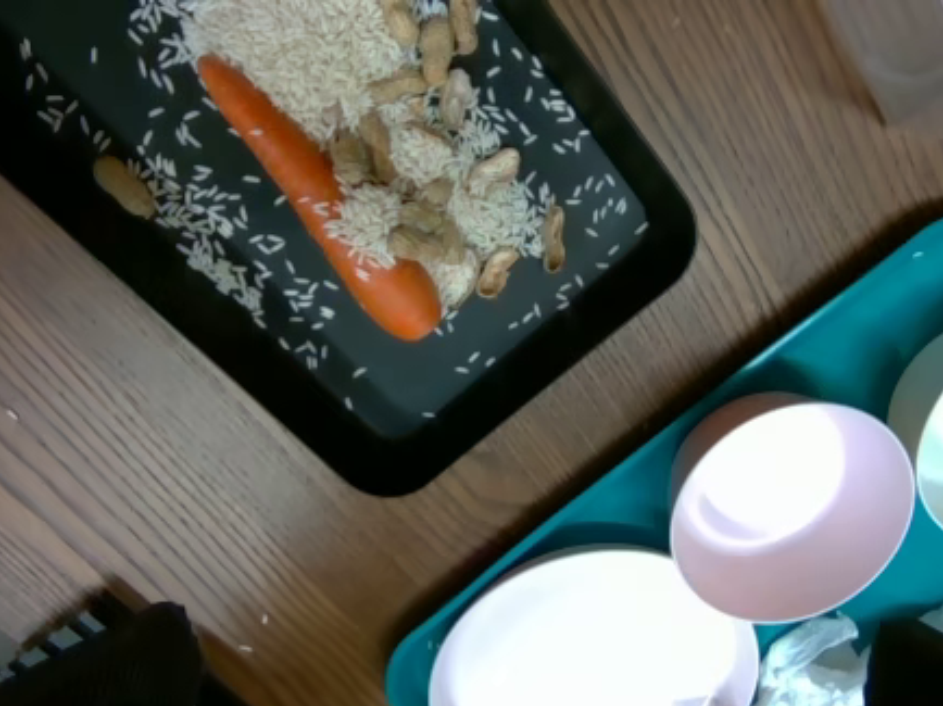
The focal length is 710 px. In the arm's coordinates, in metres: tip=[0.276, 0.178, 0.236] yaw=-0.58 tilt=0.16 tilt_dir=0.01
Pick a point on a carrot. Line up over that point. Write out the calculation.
Carrot: pixel (394, 292)
Where the gripper would land: (461, 279)
Error right in the image ≈ -0.029 m
Error up in the image ≈ 0.000 m
Image right, in the arm's axes = (cos(yaw), sin(yaw)) = (cos(-0.58), sin(-0.58)) = (0.836, -0.548)
Image up, in the arm's axes = (-sin(yaw), cos(yaw)) = (0.548, 0.836)
Move = error right × image right + error up × image up = -0.029 × (0.836, -0.548) + 0.000 × (0.548, 0.836) = (-0.024, 0.016) m
Target = tip + move = (0.276, 0.178) + (-0.024, 0.016) = (0.252, 0.194) m
Length of the move = √((-0.024)² + 0.016²) = 0.029 m
Lined up before moving (within 0.02 m)? 0.029 ≥ 0.02, so no
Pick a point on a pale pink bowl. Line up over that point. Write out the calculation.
Pale pink bowl: pixel (789, 468)
Where the gripper would land: (461, 279)
Error right in the image ≈ 0.164 m
Error up in the image ≈ -0.099 m
Image right, in the arm's axes = (cos(yaw), sin(yaw)) = (cos(-0.58), sin(-0.58)) = (0.836, -0.548)
Image up, in the arm's axes = (-sin(yaw), cos(yaw)) = (0.548, 0.836)
Move = error right × image right + error up × image up = 0.164 × (0.836, -0.548) + (-0.099) × (0.548, 0.836) = (0.083, -0.173) m
Target = tip + move = (0.276, 0.178) + (0.083, -0.173) = (0.359, 0.005) m
Length of the move = √(0.083² + (-0.173)²) = 0.192 m
Lined up before moving (within 0.02 m)? 0.192 ≥ 0.02, so no
